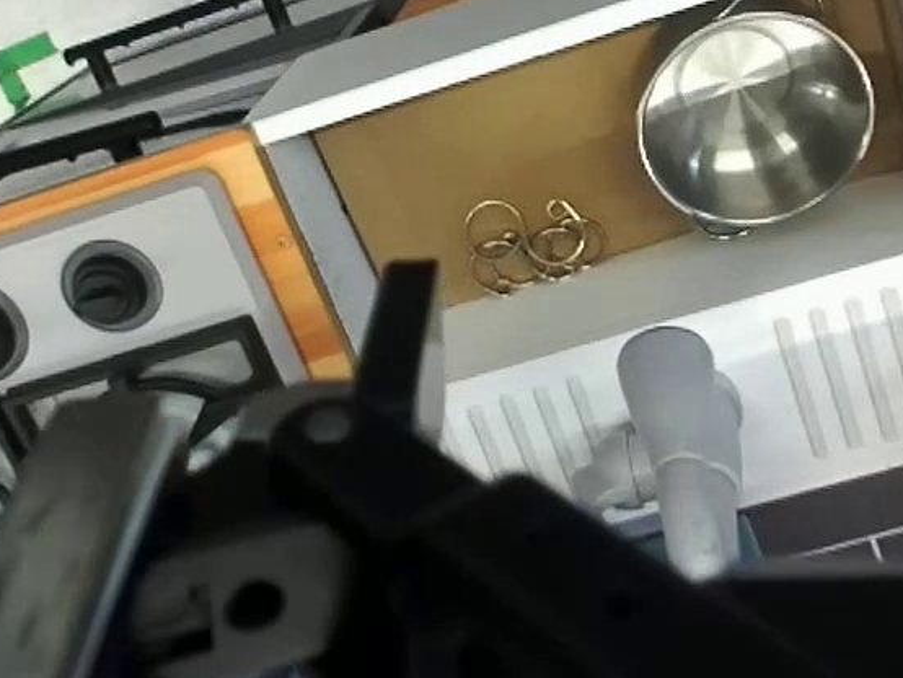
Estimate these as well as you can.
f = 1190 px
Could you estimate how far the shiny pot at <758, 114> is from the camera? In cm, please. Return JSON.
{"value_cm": 63.7}
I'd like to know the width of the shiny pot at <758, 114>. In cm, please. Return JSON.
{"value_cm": 12.2}
